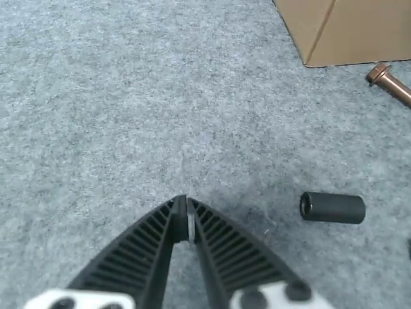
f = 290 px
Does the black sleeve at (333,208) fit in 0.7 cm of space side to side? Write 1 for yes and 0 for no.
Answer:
0
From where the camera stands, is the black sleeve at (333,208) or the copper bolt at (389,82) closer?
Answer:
The black sleeve
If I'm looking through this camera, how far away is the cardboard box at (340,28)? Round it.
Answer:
Approx. 23 cm
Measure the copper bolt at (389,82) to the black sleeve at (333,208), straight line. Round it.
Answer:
Approx. 13 cm
